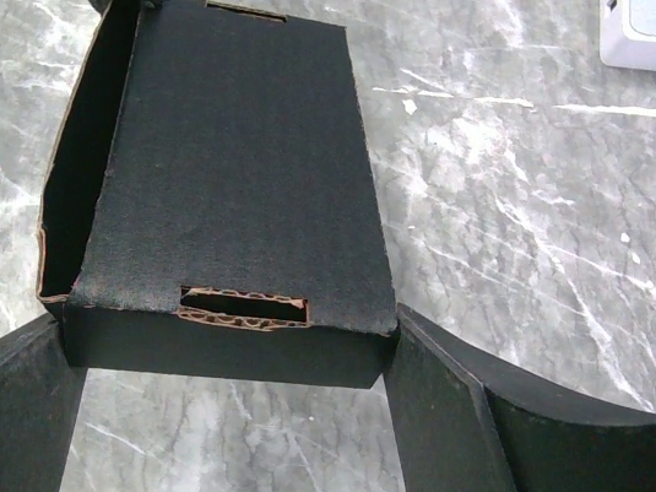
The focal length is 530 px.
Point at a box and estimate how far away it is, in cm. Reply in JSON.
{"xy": [215, 265], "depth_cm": 12.4}
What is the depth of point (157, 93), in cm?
15.2
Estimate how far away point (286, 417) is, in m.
0.241
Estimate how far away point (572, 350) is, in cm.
24.1
